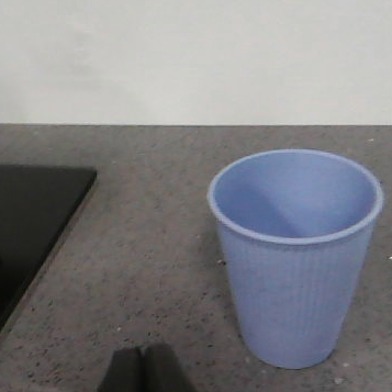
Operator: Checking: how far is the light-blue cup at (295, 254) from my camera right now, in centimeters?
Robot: It's 24.2 centimetres away.
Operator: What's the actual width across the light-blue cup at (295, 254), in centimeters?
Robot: Best guess: 7.6 centimetres.
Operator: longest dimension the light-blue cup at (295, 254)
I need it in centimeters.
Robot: I'd say 11.6 centimetres.
